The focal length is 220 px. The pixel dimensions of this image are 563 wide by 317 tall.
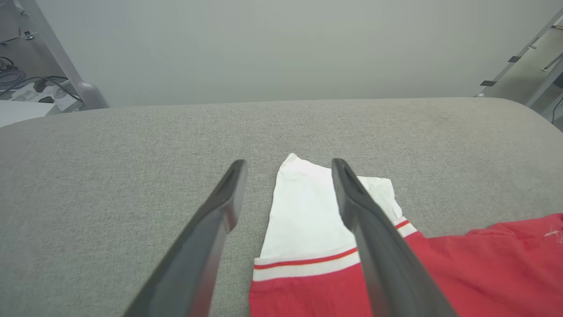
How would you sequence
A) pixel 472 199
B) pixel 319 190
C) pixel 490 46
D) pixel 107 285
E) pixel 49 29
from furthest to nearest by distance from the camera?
pixel 490 46 → pixel 49 29 → pixel 472 199 → pixel 319 190 → pixel 107 285

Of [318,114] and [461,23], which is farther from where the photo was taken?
[461,23]

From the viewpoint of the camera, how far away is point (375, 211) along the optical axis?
0.07 meters

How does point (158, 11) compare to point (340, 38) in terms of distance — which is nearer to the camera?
point (158, 11)

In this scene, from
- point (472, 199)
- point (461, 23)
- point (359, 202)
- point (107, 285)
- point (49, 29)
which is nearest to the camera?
point (359, 202)

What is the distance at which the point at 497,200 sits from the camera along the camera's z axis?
264mm

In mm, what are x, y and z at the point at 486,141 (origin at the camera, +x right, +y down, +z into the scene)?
(343, -16, 344)

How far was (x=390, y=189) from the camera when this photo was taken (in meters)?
0.24

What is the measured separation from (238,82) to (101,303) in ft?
1.56

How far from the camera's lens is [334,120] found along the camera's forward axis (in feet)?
1.07

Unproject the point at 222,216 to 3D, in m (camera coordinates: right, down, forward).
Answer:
(-0.021, 0.023, 0.076)

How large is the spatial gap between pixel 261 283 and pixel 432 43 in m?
0.66

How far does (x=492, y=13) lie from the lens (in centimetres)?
48.3

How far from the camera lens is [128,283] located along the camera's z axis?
0.536 feet

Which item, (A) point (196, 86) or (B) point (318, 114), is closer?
(B) point (318, 114)

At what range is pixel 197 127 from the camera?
0.28m

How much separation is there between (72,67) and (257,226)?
21.67 inches

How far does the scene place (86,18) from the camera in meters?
0.37

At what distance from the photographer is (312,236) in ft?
0.66

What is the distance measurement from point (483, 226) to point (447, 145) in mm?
128

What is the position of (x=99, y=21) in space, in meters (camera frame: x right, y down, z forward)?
(-0.338, -0.242, 0.381)

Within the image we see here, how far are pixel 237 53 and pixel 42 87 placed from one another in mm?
824

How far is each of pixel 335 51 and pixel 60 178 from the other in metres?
0.54
